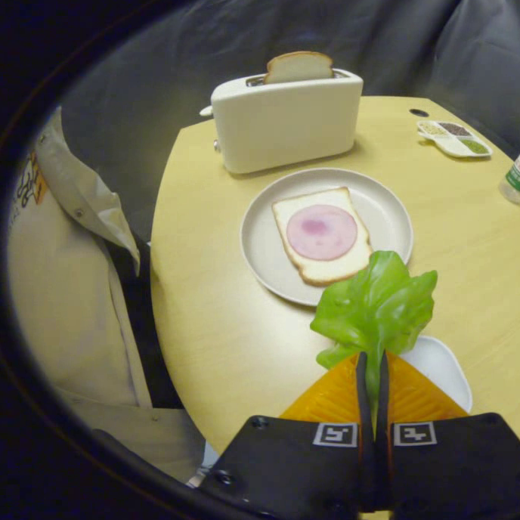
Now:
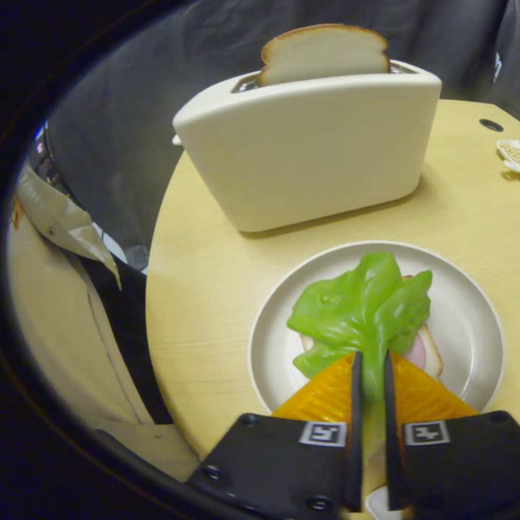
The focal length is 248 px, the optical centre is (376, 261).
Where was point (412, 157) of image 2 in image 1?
[347, 128]
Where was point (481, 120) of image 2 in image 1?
[411, 110]
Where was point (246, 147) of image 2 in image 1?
[255, 115]
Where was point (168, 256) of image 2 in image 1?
[176, 198]
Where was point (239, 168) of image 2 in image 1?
[248, 127]
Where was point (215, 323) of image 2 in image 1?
[214, 230]
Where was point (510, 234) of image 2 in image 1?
[420, 175]
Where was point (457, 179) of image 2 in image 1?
[383, 145]
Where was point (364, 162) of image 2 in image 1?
[318, 128]
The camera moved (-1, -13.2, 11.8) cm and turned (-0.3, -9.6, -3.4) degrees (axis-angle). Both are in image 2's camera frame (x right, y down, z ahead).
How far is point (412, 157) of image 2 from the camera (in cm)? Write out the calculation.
Same point in image 1: (347, 128)
Lens distortion: too large to triangulate
Depth ≈ 21.1 cm
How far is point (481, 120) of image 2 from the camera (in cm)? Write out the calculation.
Same point in image 1: (411, 110)
Lens distortion: too large to triangulate
Depth ≈ 42.4 cm
